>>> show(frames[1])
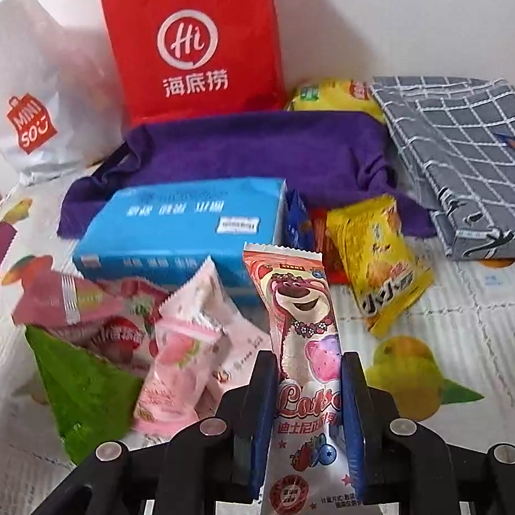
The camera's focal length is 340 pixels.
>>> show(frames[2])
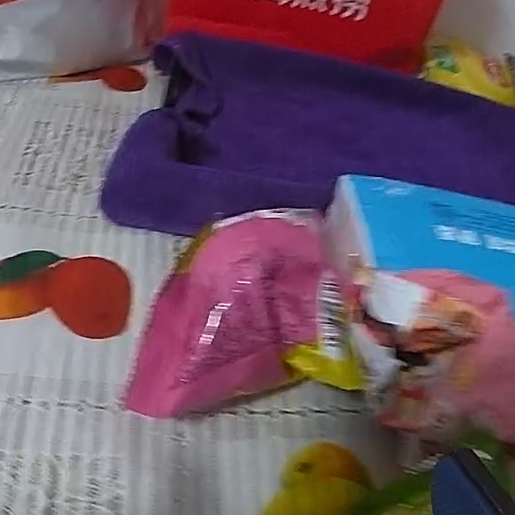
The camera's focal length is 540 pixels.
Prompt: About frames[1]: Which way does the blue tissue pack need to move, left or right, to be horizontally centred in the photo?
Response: Right

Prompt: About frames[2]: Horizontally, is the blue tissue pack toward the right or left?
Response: Right

